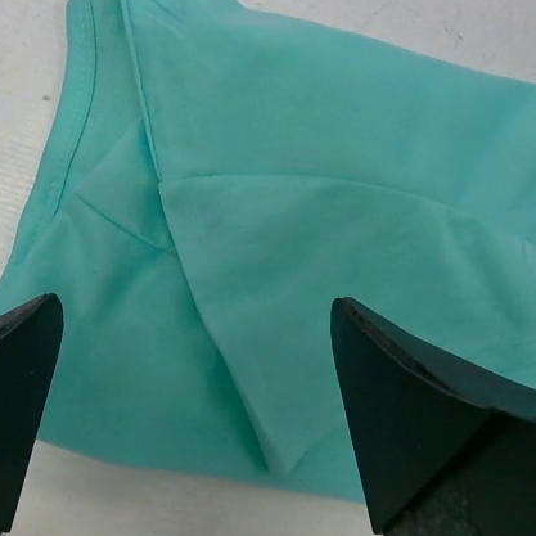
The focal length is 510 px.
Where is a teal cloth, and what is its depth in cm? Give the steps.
Location: (250, 166)
Edges: (268, 485), (394, 46)
Apparent size = √((394 − 268)² + (485 − 46)²) = 457 px
True size ≈ 21.9 cm
Depth = focal length × true size ÷ apparent size = 510 × 21.9 ÷ 457 = 24.4 cm
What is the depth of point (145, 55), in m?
0.230
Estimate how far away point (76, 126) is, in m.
0.228
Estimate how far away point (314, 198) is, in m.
0.237
